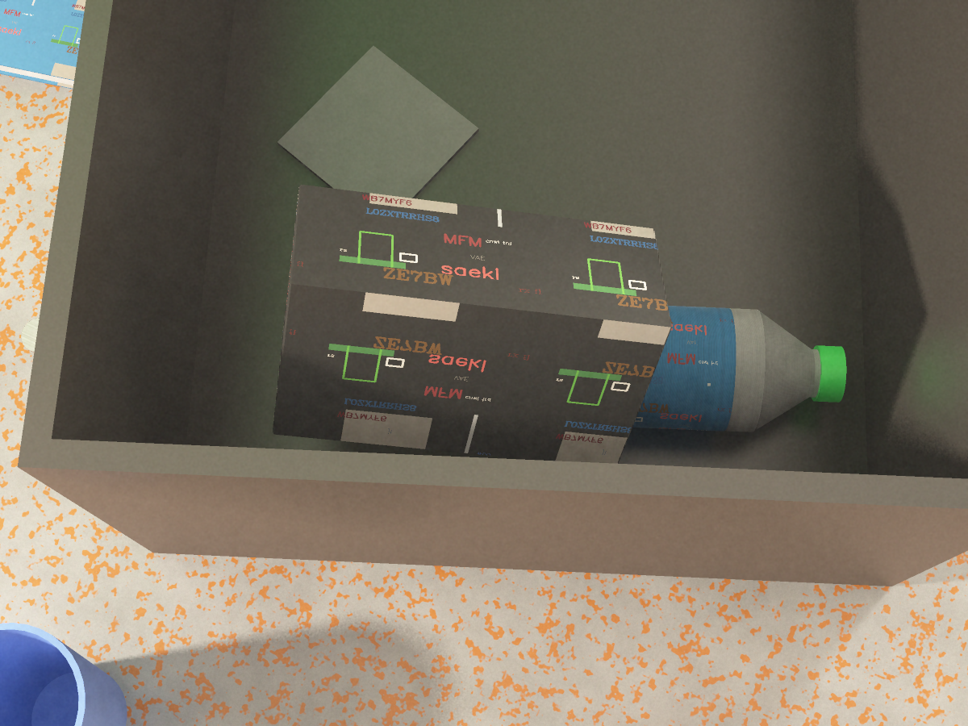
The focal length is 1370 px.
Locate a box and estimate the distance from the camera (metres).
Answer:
[467,327], 0.589 metres

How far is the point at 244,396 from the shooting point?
30.28 inches

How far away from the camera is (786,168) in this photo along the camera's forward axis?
0.81 m

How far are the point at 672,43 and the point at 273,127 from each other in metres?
0.24

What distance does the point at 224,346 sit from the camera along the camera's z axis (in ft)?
2.55

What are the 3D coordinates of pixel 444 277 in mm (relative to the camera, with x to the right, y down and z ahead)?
(-17, -37, 588)

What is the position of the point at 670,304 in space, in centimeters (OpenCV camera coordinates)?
(10.6, -3.3, 78.2)

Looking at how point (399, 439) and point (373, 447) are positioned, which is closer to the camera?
point (399, 439)

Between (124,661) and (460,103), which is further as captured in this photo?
(460,103)

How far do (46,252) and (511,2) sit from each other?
31.6cm

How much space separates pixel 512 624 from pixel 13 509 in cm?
28.2

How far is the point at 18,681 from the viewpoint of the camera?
0.69m

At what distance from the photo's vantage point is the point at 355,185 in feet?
2.63

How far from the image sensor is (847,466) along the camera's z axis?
754 millimetres

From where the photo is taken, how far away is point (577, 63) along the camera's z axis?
826 mm

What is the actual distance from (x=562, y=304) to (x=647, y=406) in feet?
0.46

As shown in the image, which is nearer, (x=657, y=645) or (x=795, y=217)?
(x=657, y=645)

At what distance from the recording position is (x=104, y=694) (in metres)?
0.66
